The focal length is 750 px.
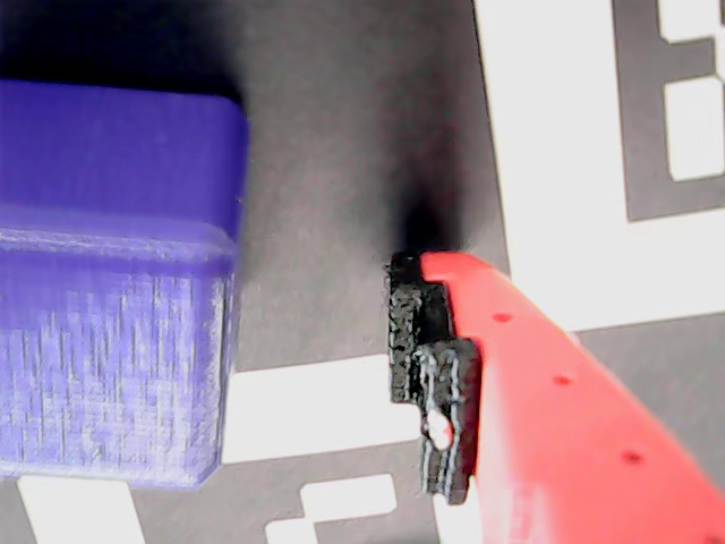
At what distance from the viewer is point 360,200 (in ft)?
0.443

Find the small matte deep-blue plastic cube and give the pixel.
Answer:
[112, 283]

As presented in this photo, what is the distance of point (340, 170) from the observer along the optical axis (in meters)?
0.132

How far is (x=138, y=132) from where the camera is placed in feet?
0.362

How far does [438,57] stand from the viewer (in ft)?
0.405

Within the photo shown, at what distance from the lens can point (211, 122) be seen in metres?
0.113

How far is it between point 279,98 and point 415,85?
23 mm

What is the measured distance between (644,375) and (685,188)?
0.042m

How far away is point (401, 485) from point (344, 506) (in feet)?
0.047

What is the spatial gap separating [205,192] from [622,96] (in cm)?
7.3

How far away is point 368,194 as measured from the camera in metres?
0.134

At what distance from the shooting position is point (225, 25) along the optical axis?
0.393 feet

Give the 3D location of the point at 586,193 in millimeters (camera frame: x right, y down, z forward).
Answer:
(36, -14, 135)

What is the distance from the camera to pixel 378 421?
6.23 inches

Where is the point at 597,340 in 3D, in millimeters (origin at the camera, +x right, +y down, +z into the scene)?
(42, 15, 149)
